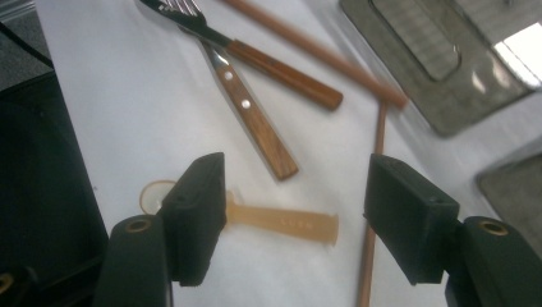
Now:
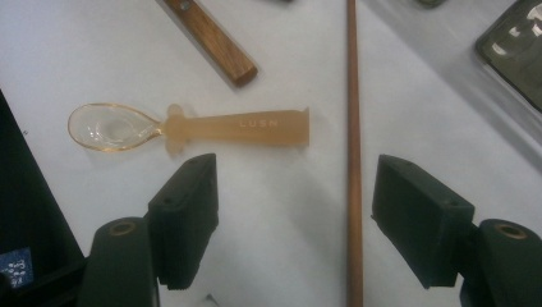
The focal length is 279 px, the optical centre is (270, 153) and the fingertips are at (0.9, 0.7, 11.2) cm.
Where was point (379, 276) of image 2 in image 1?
out of view
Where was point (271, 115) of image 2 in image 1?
[307, 217]
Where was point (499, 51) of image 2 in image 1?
[493, 191]
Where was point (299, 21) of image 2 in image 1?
[337, 130]
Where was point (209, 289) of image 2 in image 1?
out of view
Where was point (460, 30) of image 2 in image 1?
[466, 161]
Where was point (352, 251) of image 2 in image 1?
out of view
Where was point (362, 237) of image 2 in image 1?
out of view
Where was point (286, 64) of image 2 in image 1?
[322, 167]
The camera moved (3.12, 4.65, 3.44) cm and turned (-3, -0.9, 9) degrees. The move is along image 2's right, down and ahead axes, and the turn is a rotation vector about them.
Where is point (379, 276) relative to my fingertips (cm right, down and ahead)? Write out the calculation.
Same point in image 1: out of view, so can't triangulate
Estimated depth ≈ 13.7 cm
Right of the camera = (x − centre x) × depth / focal length = (379 − 270) × 13.7 / 279 = 5.4 cm
Down from the camera = (y − centre y) × depth / focal length = (276 − 153) × 13.7 / 279 = 6.0 cm
From the fingertips = (right, down, depth) − fingertips = (5.4, 6.0, 13.7) − (0.9, 0.7, 11.2) = (4.5, 5.3, 2.5) cm
If I closed now, would that point be between the fingertips? no
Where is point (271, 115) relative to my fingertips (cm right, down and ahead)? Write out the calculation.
Same point in image 1: (307, 217)
Lens distortion: small
Without the rotation = (307, 217) rotated by (3, 0.9, -9) degrees = (319, 195)
Disparity in y = 195 − 115 = 80 px
Pixels from centre = 195 − 153 = 42 px
Depth = (focal length × move down − pixels from centre × move ahead) / disparity = (279 × 4.65 − 42 × 3.44) / 80 = (1297.35 − 144.48) / 80 = 1152.87 / 80 = 14.4 cm
Right of the camera = (x − centre x) × depth / focal length = (271 − 270) × 14.4 / 279 = 0.1 cm
Down from the camera = (y − centre y) × depth / focal length = (115 − 153) × 14.4 / 279 = -2.0 cm
From the fingertips = (right, down, depth) − fingertips = (0.1, -2.0, 14.4) − (0.9, 0.7, 11.2) = (-0.8, -2.7, 3.2) cm
If I closed now, would that point be between the fingertips? no
